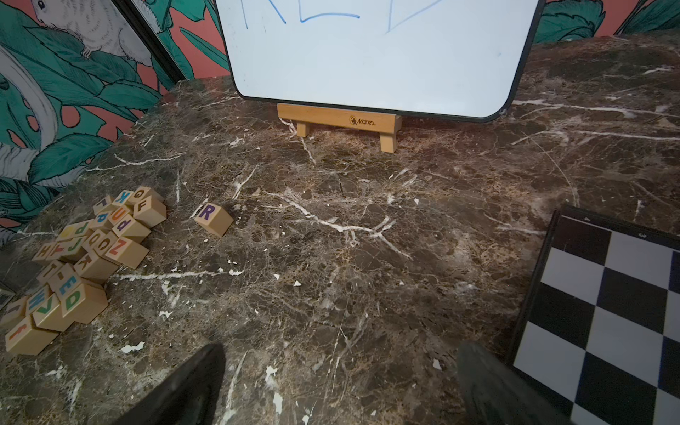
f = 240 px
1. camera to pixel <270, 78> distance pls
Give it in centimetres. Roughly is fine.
About 38 centimetres.
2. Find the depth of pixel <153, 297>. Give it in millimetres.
Roughly 308 millimetres.
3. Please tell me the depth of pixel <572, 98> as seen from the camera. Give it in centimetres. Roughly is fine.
Pixel <572, 98> sits about 31 centimetres away.
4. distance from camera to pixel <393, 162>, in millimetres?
I'd say 331 millimetres.
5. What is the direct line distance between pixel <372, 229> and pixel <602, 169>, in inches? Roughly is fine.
10 inches
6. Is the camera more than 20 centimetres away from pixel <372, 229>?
Yes.
